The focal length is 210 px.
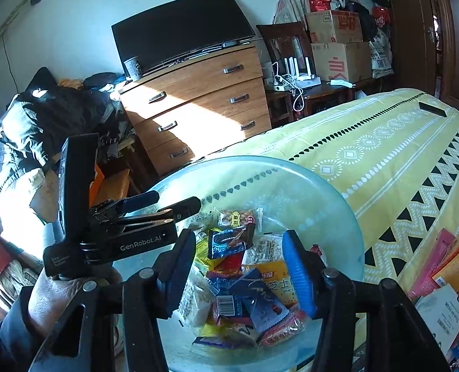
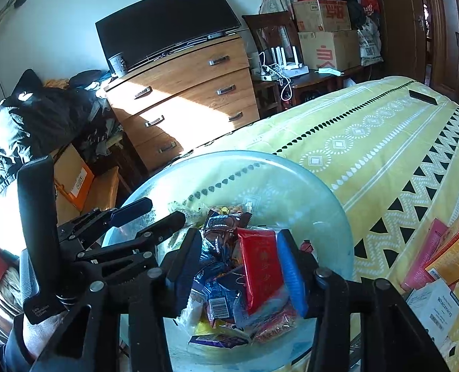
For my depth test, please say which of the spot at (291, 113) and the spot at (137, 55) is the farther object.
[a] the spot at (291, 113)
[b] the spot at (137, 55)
[b] the spot at (137, 55)
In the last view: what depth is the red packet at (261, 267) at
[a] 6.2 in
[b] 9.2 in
[b] 9.2 in
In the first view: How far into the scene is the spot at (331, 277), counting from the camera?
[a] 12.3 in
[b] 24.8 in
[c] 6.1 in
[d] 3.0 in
[d] 3.0 in
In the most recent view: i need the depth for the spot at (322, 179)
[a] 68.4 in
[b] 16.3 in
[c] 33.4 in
[b] 16.3 in
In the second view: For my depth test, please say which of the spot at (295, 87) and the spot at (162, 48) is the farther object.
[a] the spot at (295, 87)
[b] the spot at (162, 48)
[a] the spot at (295, 87)
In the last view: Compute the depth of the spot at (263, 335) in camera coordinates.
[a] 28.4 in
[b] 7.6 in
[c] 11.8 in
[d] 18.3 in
[b] 7.6 in
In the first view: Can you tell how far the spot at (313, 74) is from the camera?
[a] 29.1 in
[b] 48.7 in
[b] 48.7 in
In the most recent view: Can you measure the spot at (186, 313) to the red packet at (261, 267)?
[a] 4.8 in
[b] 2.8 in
[a] 4.8 in
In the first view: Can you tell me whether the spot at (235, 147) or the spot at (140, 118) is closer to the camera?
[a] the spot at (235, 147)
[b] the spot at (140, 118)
[a] the spot at (235, 147)
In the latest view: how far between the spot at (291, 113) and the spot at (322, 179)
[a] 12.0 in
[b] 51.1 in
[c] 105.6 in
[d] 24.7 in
[a] 12.0 in
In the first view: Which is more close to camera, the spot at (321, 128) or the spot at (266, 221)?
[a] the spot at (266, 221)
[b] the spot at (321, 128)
[a] the spot at (266, 221)
